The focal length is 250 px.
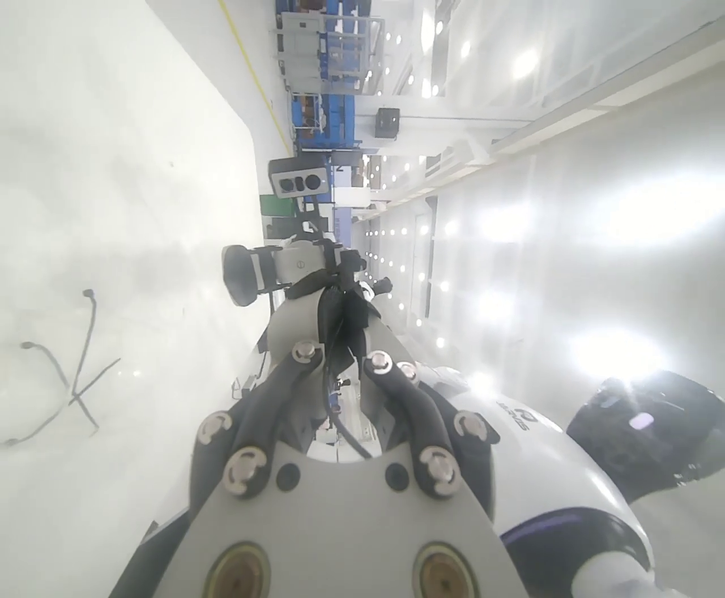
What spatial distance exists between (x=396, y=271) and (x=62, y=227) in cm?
640.3

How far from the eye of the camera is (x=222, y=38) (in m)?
2.058

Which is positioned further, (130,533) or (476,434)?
(130,533)

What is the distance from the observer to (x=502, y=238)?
4569 mm

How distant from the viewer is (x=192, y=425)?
383 mm

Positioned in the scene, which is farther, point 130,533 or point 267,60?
point 267,60

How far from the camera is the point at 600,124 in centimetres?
341.4

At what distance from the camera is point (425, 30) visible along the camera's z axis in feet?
14.506

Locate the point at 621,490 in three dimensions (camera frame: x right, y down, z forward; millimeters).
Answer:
(469, 334, 435)

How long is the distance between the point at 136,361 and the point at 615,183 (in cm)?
499.0

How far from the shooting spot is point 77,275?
0.215m

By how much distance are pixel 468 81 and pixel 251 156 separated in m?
5.681

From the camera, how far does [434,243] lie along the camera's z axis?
603.3cm

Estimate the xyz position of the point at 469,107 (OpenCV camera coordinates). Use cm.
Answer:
(217.3, -339.1, 454.1)

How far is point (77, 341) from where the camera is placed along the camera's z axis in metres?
0.213

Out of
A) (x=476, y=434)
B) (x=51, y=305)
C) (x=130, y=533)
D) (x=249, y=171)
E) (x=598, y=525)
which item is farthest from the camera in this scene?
(x=249, y=171)

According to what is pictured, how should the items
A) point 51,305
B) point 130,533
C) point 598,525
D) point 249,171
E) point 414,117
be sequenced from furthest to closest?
point 414,117, point 249,171, point 598,525, point 130,533, point 51,305

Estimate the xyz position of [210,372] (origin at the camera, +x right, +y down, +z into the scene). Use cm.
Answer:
(-24.2, 13.2, 44.2)

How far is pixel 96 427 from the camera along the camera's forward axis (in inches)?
8.96

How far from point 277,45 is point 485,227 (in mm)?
4514

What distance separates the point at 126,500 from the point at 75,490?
0.070 m

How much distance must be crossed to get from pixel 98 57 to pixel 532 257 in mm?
5054

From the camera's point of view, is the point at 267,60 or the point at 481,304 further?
the point at 481,304
